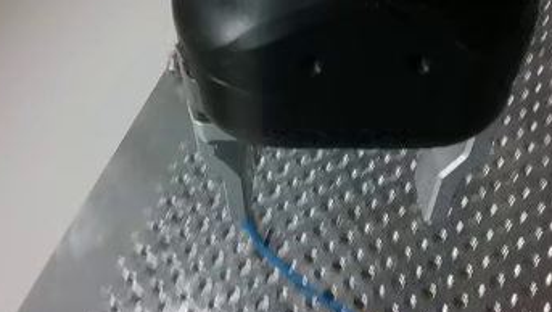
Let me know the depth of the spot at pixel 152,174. ~37.5 cm
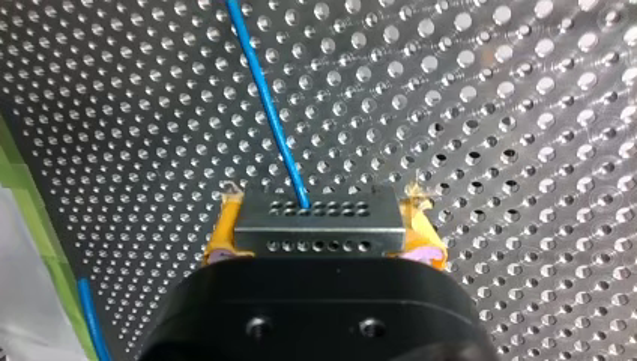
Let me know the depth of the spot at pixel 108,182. ~40.9 cm
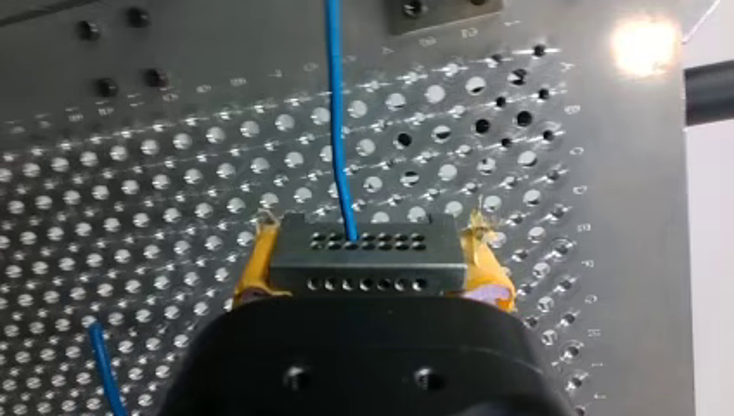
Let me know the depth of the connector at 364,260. ~11.5 cm
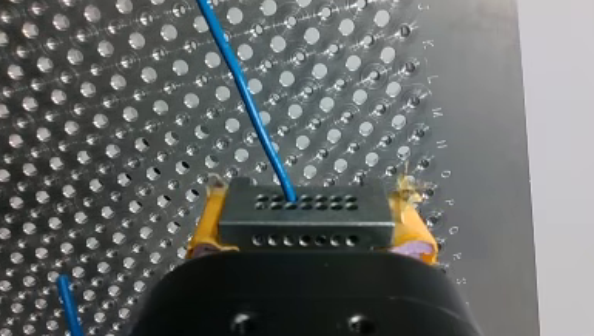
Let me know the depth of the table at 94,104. ~29.1 cm
